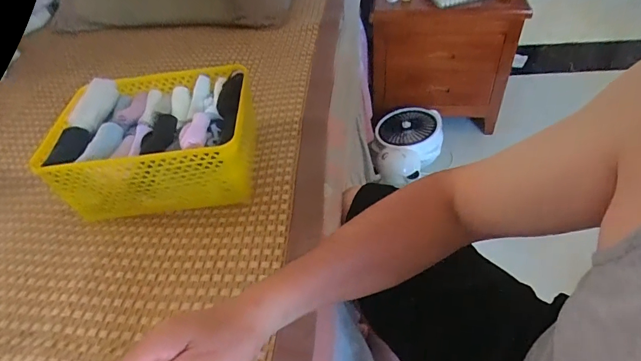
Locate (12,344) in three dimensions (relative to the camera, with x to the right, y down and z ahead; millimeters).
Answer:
(-353, 188, 447)

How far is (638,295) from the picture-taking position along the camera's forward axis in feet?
0.77

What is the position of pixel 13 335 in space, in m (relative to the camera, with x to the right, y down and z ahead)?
(-0.357, 0.181, 0.454)

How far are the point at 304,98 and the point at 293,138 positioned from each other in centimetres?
10.5

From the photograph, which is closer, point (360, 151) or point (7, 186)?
point (7, 186)

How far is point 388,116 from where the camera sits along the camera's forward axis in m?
1.26

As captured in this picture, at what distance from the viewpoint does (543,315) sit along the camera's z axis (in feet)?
1.79

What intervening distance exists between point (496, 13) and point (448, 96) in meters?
0.27

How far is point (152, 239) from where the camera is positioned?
1.763 feet

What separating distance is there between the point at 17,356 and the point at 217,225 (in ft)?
0.86

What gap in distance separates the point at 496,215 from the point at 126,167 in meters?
0.44

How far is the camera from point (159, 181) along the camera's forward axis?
0.52 metres

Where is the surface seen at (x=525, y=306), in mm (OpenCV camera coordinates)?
(294, 181, 560)

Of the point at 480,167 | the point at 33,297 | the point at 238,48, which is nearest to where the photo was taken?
the point at 480,167

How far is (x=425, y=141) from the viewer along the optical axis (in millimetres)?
1146

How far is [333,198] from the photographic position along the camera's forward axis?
1.878ft

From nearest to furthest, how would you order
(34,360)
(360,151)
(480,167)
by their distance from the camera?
(480,167)
(34,360)
(360,151)

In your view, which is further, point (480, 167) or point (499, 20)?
point (499, 20)

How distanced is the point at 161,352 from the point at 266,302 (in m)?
0.09

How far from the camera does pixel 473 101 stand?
1264 mm

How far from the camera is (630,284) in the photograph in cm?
24.1

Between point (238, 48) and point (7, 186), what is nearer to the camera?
point (7, 186)

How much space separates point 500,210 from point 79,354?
0.47 metres
